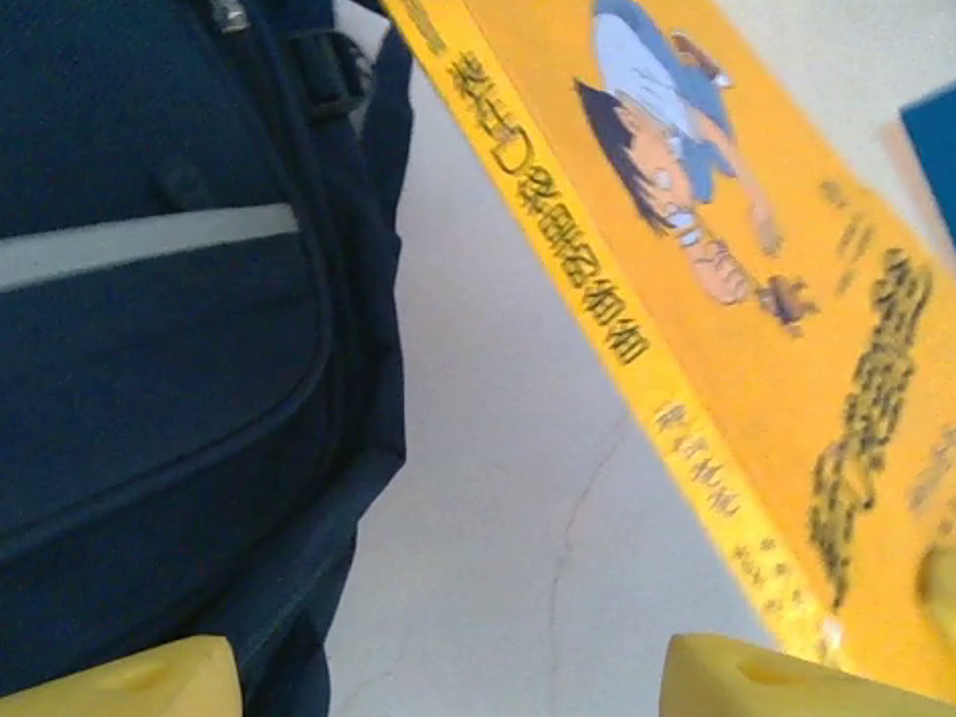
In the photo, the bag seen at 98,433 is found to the left of the gripper.
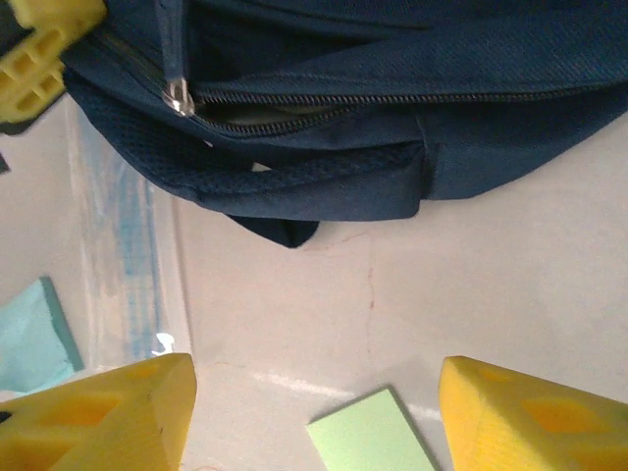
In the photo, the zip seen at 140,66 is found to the left of the gripper.
